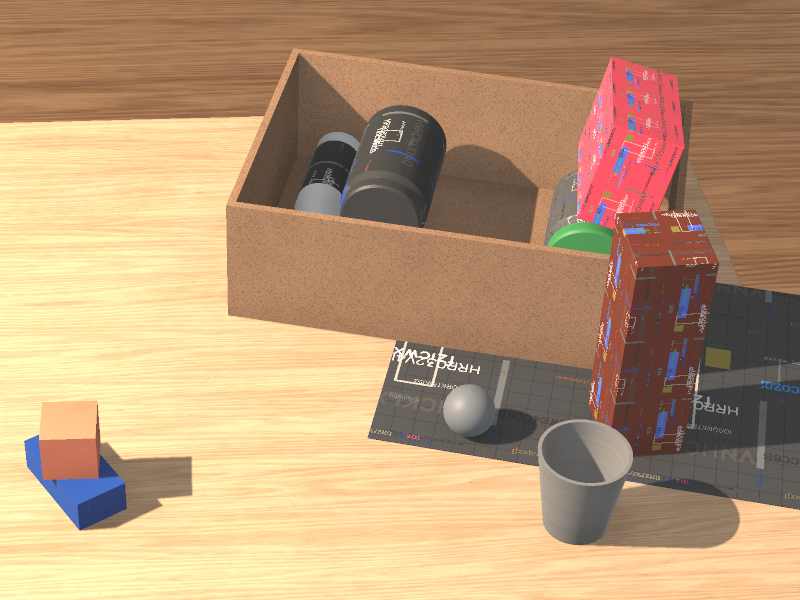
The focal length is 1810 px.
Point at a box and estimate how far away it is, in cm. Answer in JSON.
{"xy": [652, 328], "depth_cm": 139.8}
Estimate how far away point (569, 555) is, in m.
1.398
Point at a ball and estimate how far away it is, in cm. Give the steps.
Pixel: (469, 410)
Endpoints: (469, 384), (469, 436)
Apparent size = 436 − 384 = 52 px
Real size ≈ 4.2 cm
Distance = focal length × real size ÷ apparent size = 1810 × 4.2 ÷ 52 = 146.2 cm
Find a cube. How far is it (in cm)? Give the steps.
Pixel: (69, 440)
Endpoints: (68, 401), (71, 478)
Apparent size = √((71 − 68)² + (478 − 401)²) = 77 px
Real size ≈ 5.9 cm
Distance = focal length × real size ÷ apparent size = 1810 × 5.9 ÷ 77 = 138.7 cm
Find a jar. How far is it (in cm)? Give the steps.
Pixel: (395, 168)
Endpoints: (356, 155), (437, 179)
Apparent size = √((437 − 356)² + (179 − 155)²) = 84 px
Real size ≈ 7.6 cm
Distance = focal length × real size ÷ apparent size = 1810 × 7.6 ÷ 84 = 163.8 cm
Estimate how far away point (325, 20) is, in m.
3.467
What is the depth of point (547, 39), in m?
3.450
